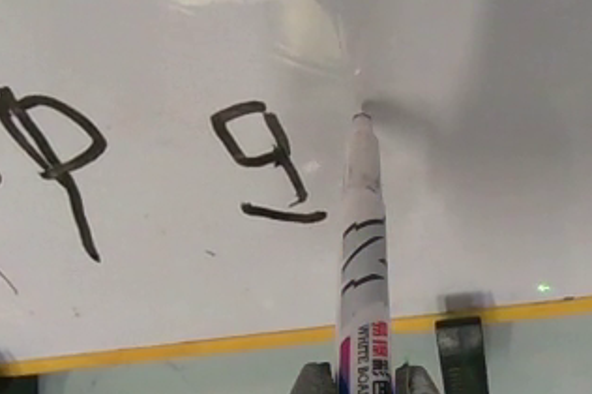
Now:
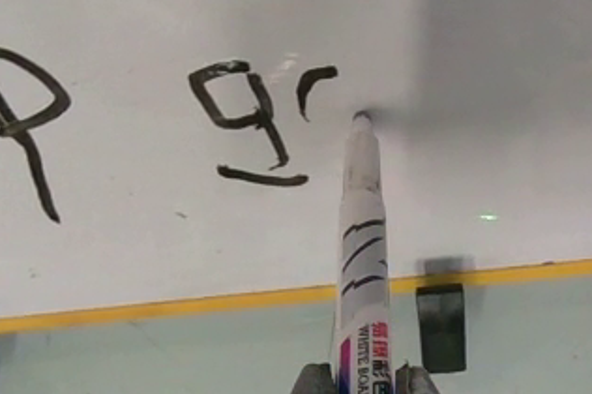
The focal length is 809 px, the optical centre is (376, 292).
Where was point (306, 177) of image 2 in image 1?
[324, 213]
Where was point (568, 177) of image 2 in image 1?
[578, 207]
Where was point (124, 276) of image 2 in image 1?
[160, 315]
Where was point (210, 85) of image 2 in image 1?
[231, 125]
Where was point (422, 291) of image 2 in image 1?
[441, 325]
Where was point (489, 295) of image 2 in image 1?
[512, 333]
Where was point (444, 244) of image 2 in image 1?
[464, 279]
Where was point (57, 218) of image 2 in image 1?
[97, 257]
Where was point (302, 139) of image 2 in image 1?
[318, 175]
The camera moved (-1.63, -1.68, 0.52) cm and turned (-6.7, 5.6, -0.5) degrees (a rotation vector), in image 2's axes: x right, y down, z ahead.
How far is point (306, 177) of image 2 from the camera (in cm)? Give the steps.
Same point in image 1: (324, 213)
Lens distortion: small
Corrected for the turn = (324, 213) rotated by (6.7, -5.6, 0.5) degrees = (243, 114)
Parallax in x = 243 - 306 = -63 px
Pixels from centre = 243 - 376 = -133 px
Depth = (focal length * move right - pixels from centre * move ahead) / parallax = (809 * (-1.63) - (-133) * 0.52) / (-63) = (-1318.67 - (-69.16)) / (-63) = -1249.51 / (-63) = 19.8 cm
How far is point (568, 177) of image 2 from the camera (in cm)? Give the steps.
Same point in image 1: (578, 207)
Lens distortion: small
Corrected for the turn = (578, 207) rotated by (6.7, -5.6, 0.5) degrees = (500, 114)
Parallax in x = 500 - 568 = -68 px
Pixels from centre = 500 - 376 = 124 px
Depth = (focal length * move right - pixels from centre * move ahead) / parallax = (809 * (-1.63) - 124 * 0.52) / (-68) = (-1318.67 - 64.48) / (-68) = -1383.15 / (-68) = 20.3 cm
